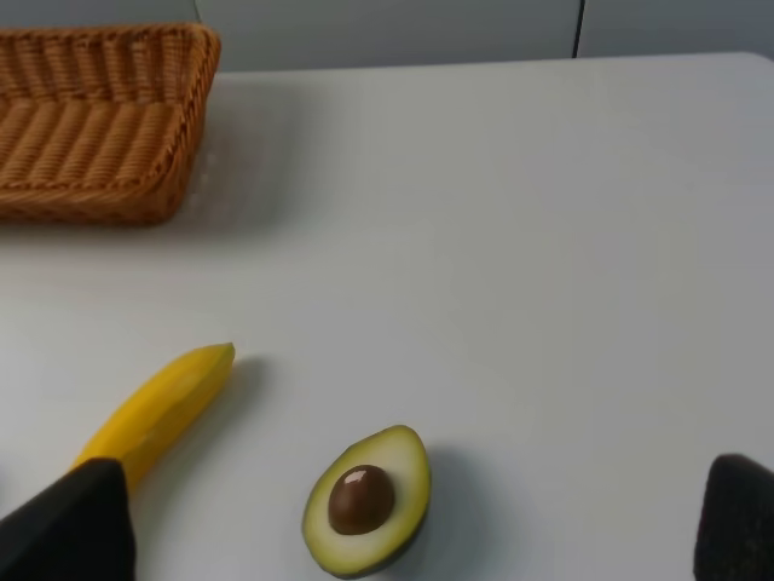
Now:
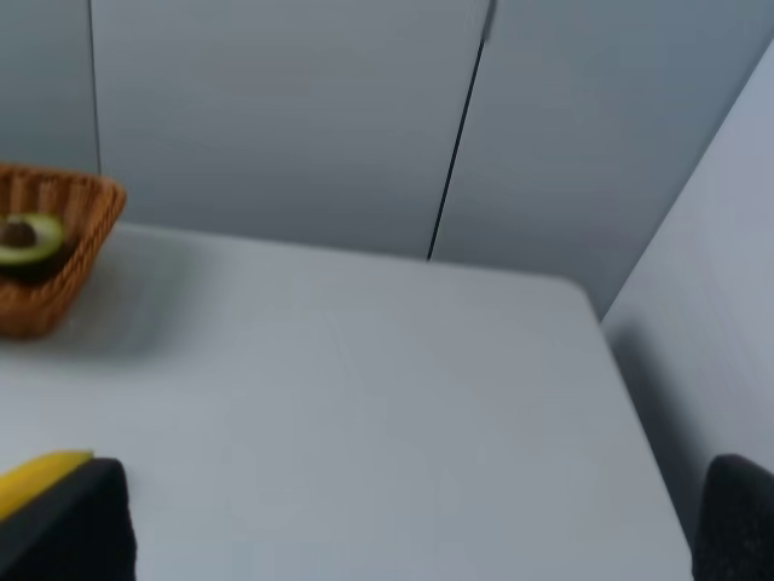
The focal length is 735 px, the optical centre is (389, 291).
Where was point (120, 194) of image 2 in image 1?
[213, 41]
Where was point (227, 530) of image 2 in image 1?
[381, 410]
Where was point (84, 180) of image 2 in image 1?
[174, 30]
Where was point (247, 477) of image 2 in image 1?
[394, 350]
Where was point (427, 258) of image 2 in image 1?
[572, 56]
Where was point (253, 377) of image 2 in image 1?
[387, 235]
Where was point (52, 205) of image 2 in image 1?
[148, 65]
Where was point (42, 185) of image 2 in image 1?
[134, 45]
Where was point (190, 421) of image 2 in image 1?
[327, 294]
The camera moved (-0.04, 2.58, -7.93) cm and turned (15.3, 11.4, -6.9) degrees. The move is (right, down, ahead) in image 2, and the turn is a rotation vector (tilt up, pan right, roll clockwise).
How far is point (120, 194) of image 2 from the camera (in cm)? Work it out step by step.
In image 1: (213, 41)
Lens distortion: small
Corrected for the turn = (213, 41) rotated by (-15.3, -11.4, 6.9) degrees = (84, 209)
Shift in x = 84 − 120 = -36 px
Pixels from centre = 84 − 389 = -305 px
Depth = (focal length × move right − pixels from centre × move ahead) ÷ shift = (735 × (-0.04) − (-305) × (-7.93)) ÷ (-36) = (-29.4 − 2418.65) ÷ (-36) = -2448.05 ÷ (-36) = 68.0 cm
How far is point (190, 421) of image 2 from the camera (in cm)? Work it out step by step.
In image 1: (327, 294)
Lens distortion: small
Corrected for the turn = (327, 294) rotated by (-15.3, -11.4, 6.9) degrees = (157, 482)
Shift in y = 482 − 421 = 61 px
Pixels from centre = 482 − 291 = 191 px
Depth = (focal length × move down − pixels from centre × move ahead) ÷ shift = (735 × 2.58 − 191 × (-7.93)) ÷ 61 = (1896.3 − (-1514.63)) ÷ 61 = 3410.93 ÷ 61 = 55.9 cm
